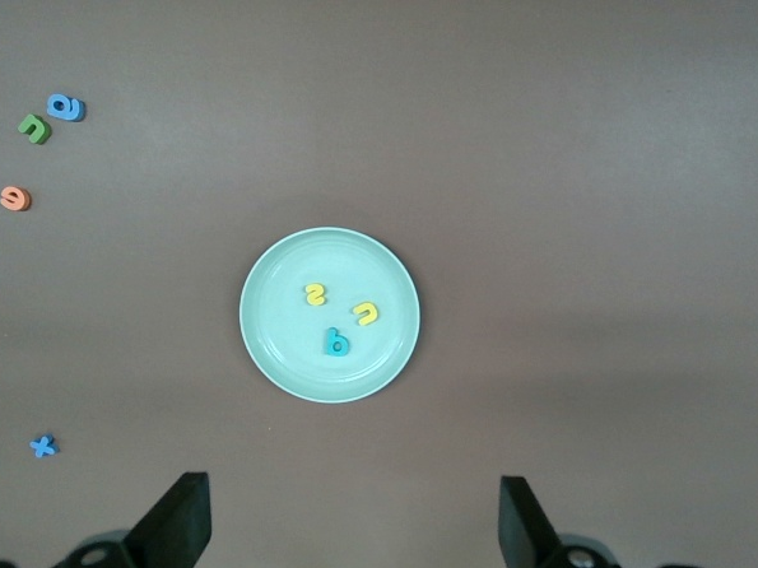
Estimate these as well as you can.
The fingertips would draw level with the blue plate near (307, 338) after a forward move of 16 in.
The side offset from the fingertips to the blue plate works out to 3 in to the left.
